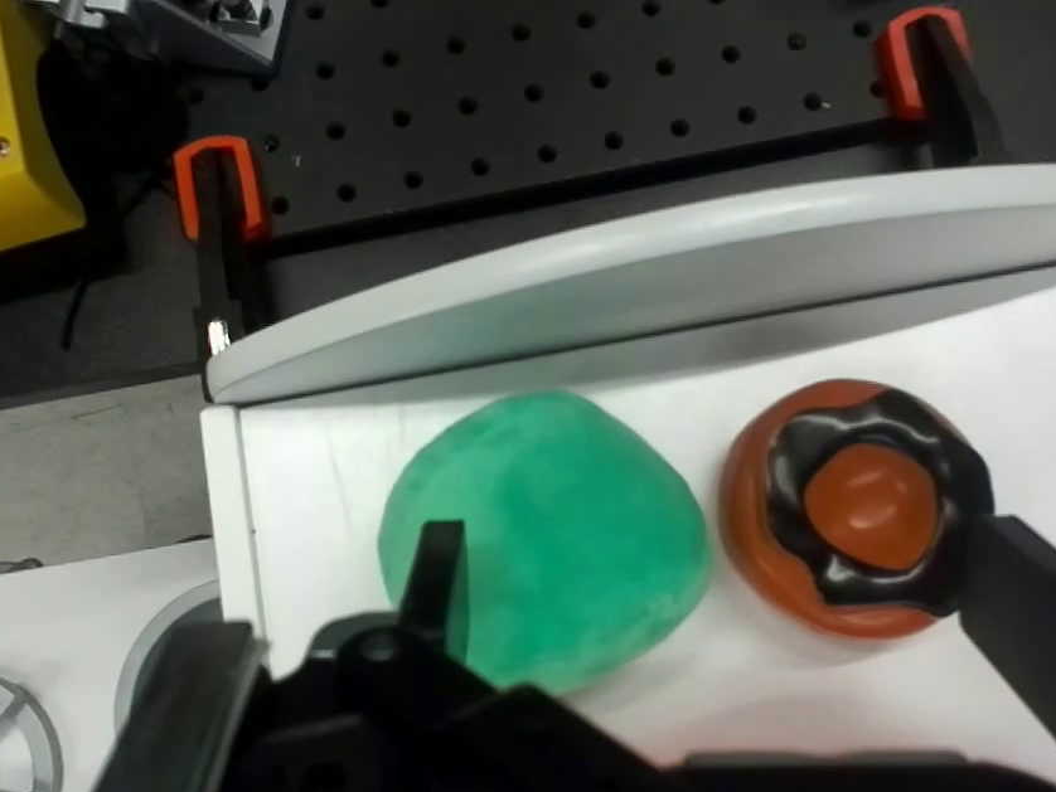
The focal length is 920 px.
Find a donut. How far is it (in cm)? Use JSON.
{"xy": [868, 505], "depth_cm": 20.2}
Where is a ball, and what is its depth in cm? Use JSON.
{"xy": [568, 540], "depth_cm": 16.9}
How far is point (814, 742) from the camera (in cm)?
21.9
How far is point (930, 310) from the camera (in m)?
0.236
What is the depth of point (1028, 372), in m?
0.233
